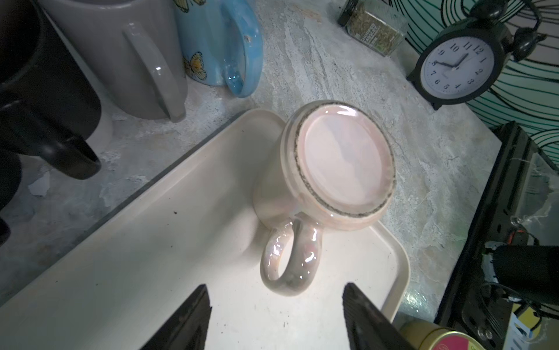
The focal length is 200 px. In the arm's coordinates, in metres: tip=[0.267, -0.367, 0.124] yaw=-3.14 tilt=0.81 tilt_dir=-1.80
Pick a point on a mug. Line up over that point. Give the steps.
Mug: pixel (341, 163)
Going straight down, the gripper lands at: (247, 270)
Offset right in the image: about 0.041 m
Offset up in the image: about 0.066 m
Image right, in the arm's axes = (cos(yaw), sin(yaw)) = (cos(-3.14), sin(-3.14)) = (-1.000, -0.002)
Image up, in the arm's axes = (-sin(yaw), cos(yaw)) = (0.002, -1.000)
Move = offset right * image right + offset up * image up = 0.041 * (-1.000, -0.002) + 0.066 * (0.002, -1.000) = (-0.041, -0.066) m
New position = tip + move = (0.267, -0.367) + (-0.041, -0.066) = (0.226, -0.433) m
Length of the move = sqrt((-0.041)^2 + (-0.066)^2) = 0.078 m
Lined up before moving (within 0.02 m)? 0.078 >= 0.02, so no
